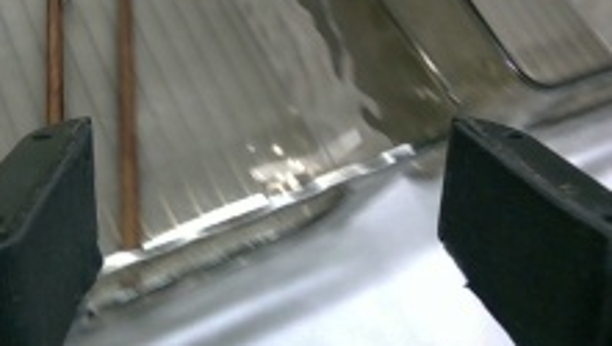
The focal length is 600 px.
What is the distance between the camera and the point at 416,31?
22.3cm

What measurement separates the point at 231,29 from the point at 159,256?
0.147 m

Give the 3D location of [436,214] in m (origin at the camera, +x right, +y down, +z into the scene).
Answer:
(0.051, 0.016, 0.254)

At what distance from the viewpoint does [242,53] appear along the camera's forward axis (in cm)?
25.4

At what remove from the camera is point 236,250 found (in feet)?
0.655

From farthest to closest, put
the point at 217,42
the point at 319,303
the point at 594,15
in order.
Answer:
1. the point at 594,15
2. the point at 217,42
3. the point at 319,303

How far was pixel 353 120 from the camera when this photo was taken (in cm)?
22.2

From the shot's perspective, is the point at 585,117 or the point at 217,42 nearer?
the point at 217,42

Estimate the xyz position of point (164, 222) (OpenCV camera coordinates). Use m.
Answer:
(-0.050, 0.018, 0.211)

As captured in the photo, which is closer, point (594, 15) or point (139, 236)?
point (139, 236)

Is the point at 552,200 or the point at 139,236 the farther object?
the point at 139,236

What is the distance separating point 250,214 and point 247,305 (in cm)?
7.9

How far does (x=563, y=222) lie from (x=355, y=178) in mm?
85

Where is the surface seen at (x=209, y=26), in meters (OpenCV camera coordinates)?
(-0.042, -0.064, 0.254)

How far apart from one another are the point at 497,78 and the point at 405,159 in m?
0.054

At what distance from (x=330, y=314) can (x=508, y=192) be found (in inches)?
5.55

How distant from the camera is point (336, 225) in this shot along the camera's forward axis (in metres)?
0.237

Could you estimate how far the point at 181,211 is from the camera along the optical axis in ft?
0.705

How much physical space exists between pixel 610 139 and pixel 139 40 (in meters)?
0.224

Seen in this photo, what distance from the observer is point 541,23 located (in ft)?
1.064

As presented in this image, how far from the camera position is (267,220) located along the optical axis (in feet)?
0.506

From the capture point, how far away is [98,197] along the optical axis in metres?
0.206

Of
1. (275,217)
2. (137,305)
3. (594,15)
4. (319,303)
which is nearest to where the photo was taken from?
(275,217)
